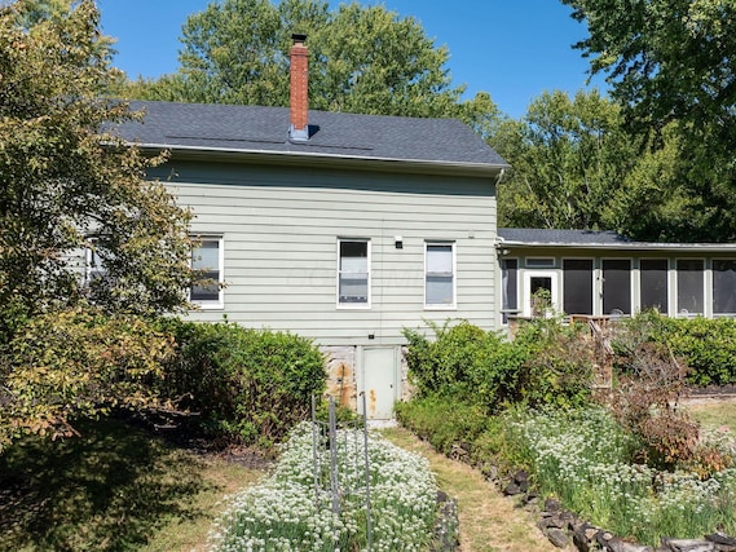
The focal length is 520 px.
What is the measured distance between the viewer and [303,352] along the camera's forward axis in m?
8.42

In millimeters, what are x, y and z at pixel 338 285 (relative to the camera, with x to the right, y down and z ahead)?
(-646, 195, 11374)

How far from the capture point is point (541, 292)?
46.2 feet

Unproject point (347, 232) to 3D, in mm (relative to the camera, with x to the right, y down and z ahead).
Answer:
(-452, -962, 11437)

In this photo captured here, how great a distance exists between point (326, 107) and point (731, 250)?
19842mm

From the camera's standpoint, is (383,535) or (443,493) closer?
(383,535)

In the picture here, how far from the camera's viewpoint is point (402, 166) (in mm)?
11438

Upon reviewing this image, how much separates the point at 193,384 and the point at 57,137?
14.9 feet

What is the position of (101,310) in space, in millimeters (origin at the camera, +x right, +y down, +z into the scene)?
(-2647, 346, 5200)

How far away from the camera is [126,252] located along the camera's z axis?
221 inches

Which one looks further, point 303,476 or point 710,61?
point 710,61

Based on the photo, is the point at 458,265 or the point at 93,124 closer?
the point at 93,124

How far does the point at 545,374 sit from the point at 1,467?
8.15 metres

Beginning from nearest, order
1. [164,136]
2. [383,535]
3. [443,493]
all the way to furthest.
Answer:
[383,535], [443,493], [164,136]

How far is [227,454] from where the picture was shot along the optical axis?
7713 mm

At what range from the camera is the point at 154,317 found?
5919 mm

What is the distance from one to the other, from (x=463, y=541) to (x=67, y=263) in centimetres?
510

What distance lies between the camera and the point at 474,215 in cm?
1201

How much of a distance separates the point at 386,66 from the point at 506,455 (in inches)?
1043

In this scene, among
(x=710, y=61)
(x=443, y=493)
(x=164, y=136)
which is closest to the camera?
(x=443, y=493)

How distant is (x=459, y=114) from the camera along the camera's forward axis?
1189 inches

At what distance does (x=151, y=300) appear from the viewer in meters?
5.86

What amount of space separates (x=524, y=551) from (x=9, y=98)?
6.47 meters
